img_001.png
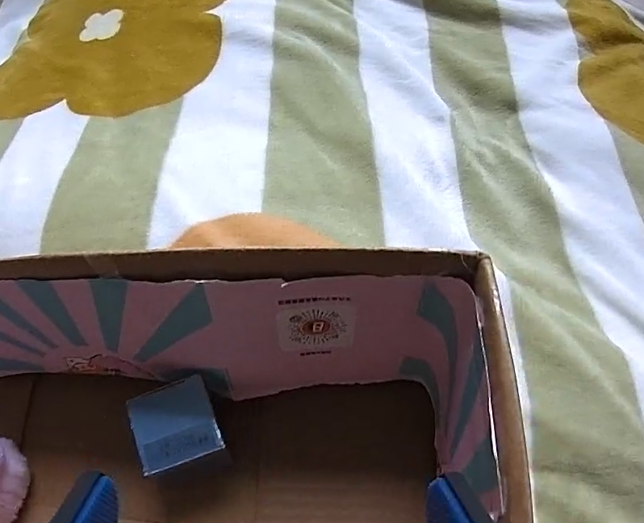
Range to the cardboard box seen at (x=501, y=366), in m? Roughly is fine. about 0.14 m
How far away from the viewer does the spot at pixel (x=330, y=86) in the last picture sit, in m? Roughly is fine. about 0.36 m
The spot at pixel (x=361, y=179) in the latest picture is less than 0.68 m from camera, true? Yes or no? yes
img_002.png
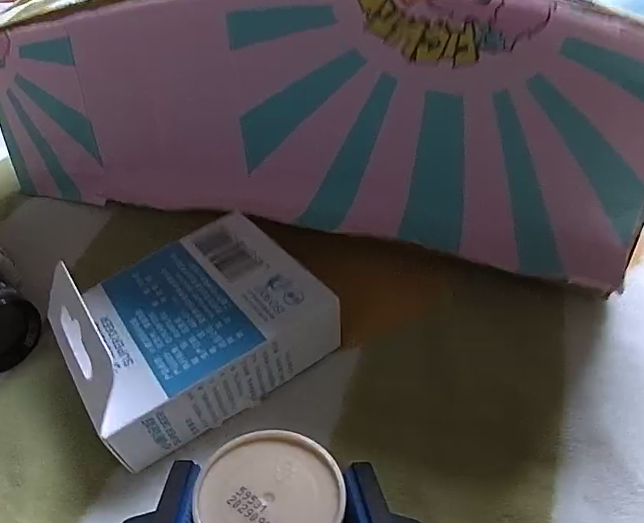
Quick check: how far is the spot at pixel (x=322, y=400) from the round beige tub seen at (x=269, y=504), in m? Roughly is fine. about 0.06 m
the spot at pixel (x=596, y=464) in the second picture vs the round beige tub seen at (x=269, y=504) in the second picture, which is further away the spot at pixel (x=596, y=464) in the second picture
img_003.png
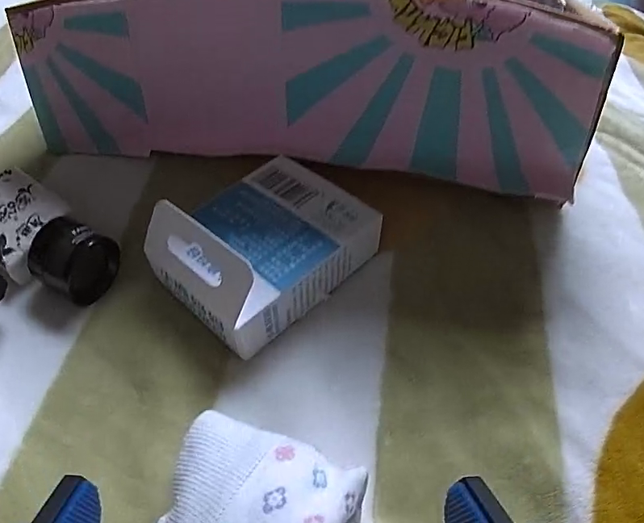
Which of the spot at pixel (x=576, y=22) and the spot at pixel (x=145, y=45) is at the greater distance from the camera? the spot at pixel (x=145, y=45)
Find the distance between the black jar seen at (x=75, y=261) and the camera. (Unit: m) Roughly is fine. about 0.20 m
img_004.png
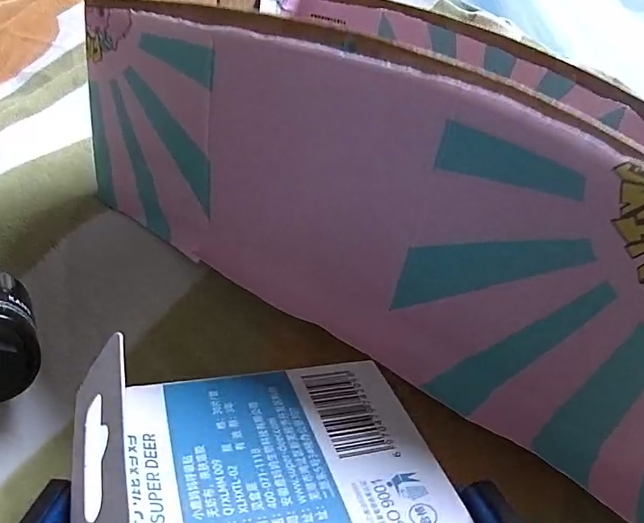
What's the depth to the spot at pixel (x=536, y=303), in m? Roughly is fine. about 0.13 m
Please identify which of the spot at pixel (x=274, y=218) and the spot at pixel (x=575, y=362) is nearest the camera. the spot at pixel (x=575, y=362)
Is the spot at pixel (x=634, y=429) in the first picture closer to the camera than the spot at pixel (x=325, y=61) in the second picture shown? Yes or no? no
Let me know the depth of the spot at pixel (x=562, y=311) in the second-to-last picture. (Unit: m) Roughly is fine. about 0.21 m
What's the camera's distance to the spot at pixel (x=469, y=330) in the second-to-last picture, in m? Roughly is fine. about 0.20 m
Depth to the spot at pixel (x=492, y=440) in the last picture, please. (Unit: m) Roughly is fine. about 0.16 m
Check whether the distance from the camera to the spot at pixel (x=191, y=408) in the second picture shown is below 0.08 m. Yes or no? no
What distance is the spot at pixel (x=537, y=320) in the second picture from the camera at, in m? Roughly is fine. about 0.17 m
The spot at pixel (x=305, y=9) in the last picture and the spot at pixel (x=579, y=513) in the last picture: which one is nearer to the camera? the spot at pixel (x=579, y=513) in the last picture
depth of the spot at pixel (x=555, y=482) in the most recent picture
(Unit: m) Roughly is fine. about 0.15 m
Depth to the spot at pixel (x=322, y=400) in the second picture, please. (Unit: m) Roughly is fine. about 0.16 m
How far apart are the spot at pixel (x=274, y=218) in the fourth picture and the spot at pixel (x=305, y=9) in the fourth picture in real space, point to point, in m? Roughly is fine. about 0.21 m
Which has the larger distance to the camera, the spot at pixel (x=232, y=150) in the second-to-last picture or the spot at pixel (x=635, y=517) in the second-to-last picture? the spot at pixel (x=232, y=150) in the second-to-last picture
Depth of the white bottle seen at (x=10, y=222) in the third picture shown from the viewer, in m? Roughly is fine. about 0.22 m
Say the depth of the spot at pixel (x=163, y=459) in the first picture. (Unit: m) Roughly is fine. about 0.19 m
